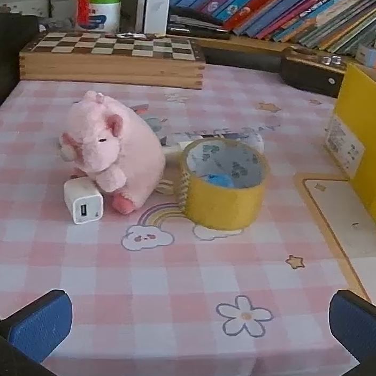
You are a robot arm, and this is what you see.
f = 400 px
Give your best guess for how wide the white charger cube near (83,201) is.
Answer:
3.3 cm
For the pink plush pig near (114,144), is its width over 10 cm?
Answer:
No
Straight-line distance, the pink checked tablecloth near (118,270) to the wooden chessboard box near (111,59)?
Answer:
38.5 cm
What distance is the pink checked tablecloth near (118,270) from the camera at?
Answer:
29.5 cm
